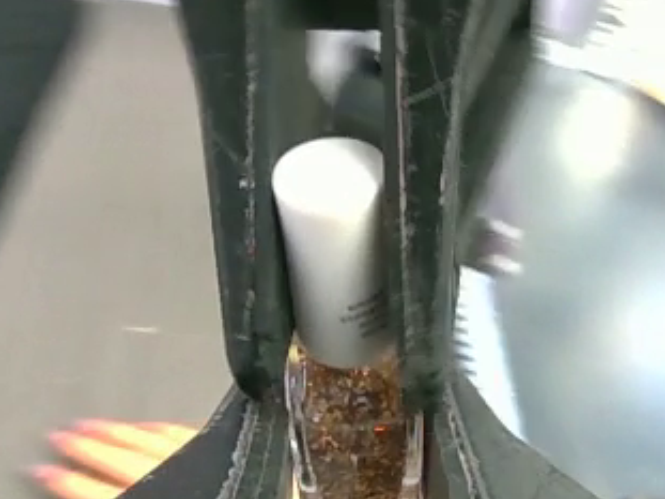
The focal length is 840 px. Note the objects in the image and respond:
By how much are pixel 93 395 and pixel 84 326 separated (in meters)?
0.047

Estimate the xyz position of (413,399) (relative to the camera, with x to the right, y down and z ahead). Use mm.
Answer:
(11, 20, 113)

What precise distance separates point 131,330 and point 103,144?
16.6 centimetres

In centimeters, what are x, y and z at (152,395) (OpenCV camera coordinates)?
(-10.0, 8.2, 47.4)

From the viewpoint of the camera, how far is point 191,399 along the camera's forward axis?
1.563 ft

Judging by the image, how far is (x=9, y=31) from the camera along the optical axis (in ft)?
2.153

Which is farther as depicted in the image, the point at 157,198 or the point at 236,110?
the point at 157,198

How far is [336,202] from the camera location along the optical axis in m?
0.104

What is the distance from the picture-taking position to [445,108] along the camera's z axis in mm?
102

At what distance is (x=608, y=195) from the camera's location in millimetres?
686

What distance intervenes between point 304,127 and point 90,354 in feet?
1.235

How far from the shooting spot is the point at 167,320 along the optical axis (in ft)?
1.677

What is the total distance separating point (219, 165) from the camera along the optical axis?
107 millimetres

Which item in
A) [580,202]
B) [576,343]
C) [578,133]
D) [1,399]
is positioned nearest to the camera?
[1,399]

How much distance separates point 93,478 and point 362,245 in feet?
1.170

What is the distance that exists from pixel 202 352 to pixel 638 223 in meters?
0.375

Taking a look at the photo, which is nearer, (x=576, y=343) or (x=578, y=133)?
(x=576, y=343)

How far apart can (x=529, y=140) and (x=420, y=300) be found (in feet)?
2.096

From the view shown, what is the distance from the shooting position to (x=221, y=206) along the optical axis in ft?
0.353

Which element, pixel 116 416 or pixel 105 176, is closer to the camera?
pixel 116 416

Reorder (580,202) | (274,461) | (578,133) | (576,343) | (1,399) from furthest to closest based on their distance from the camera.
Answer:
(578,133)
(580,202)
(576,343)
(1,399)
(274,461)

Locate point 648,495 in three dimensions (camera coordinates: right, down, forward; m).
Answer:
(0.191, 0.148, 0.492)

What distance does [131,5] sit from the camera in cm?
72.6
